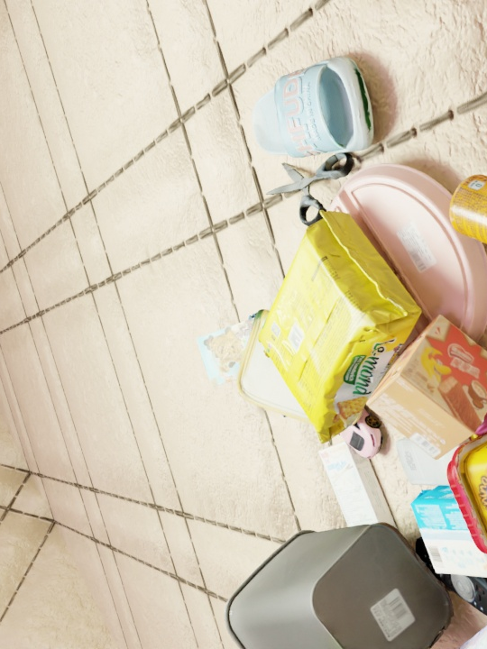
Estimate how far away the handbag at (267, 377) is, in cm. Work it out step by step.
Edges: (261, 310), (303, 421)
Physical size ≈ 15.0 cm
Size in pixels = √((303 - 261)² + (421 - 310)²) = 119 px
Focal length ≈ 830 px
Distance = focal length × physical size / size in pixels = 830 × 15.0 / 119 = 104.6 cm
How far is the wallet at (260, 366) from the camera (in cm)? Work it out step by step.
Edges: (261, 310), (297, 419)
Physical size ≈ 17.0 cm
Size in pixels = √((297 - 261)² + (419 - 310)²) = 115 px
Distance = focal length × physical size / size in pixels = 830 × 17.0 / 115 = 122.7 cm
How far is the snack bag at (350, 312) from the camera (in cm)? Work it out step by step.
Edges: (337, 211), (324, 442)
Physical size ≈ 25.4 cm
Size in pixels = √((337 - 324)² + (442 - 211)²) = 231 px
Distance = focal length × physical size / size in pixels = 830 × 25.4 / 231 = 91.3 cm
